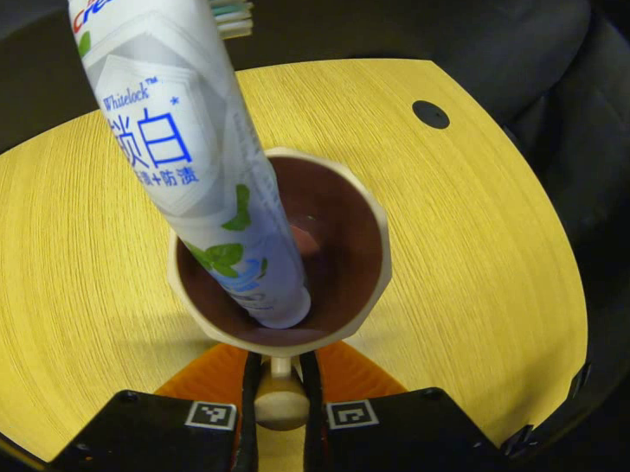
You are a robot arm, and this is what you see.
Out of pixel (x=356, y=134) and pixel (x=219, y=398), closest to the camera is pixel (x=219, y=398).
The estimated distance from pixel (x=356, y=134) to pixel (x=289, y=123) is 7.2 centimeters.
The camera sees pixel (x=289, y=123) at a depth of 26.3 centimeters.
